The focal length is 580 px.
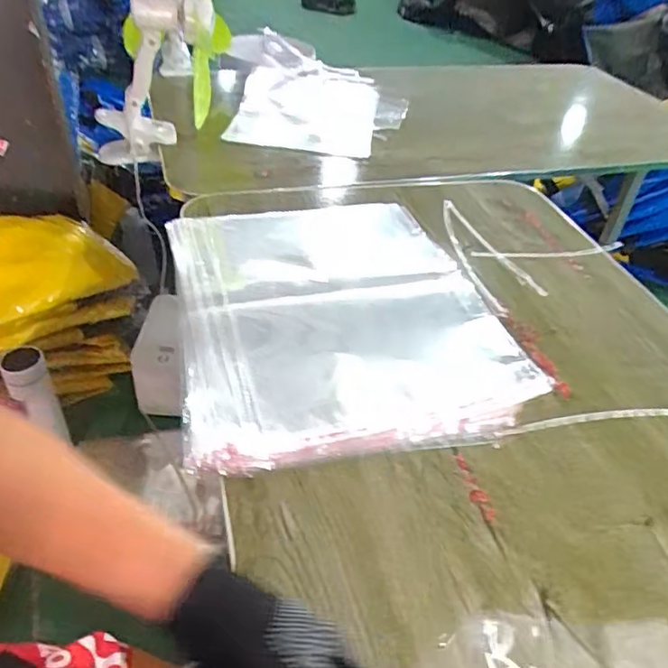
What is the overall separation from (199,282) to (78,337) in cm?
46.7

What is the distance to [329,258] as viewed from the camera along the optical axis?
0.742 meters

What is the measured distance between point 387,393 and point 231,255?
0.294m

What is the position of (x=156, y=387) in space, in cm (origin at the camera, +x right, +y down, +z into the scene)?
(-32.4, 9.8, 105.2)

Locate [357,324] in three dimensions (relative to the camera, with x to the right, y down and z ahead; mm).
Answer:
(26, -11, 643)

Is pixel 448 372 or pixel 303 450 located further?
pixel 448 372

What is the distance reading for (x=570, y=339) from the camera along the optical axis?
27.60 inches

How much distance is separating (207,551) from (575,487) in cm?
34.9

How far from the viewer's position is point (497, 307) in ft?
2.389

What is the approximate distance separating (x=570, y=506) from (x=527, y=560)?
0.249 ft

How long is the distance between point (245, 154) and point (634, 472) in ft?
2.481

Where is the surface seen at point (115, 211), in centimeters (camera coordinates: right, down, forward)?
(-47.4, -26.5, 124.6)

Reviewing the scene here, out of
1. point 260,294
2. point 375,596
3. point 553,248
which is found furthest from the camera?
point 553,248

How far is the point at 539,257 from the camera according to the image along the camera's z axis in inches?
32.59

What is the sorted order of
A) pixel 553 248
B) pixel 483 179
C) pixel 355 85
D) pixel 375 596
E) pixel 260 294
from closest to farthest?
pixel 375 596, pixel 260 294, pixel 553 248, pixel 483 179, pixel 355 85

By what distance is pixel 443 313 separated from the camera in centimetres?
68.2

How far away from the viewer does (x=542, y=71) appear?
173.7 cm

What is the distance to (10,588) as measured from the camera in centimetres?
83.7

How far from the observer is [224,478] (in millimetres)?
491

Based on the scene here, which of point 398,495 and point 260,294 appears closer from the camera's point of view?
point 398,495

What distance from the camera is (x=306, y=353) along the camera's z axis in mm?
602

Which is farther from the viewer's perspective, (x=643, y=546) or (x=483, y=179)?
(x=483, y=179)

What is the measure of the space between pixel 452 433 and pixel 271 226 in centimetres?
41.5
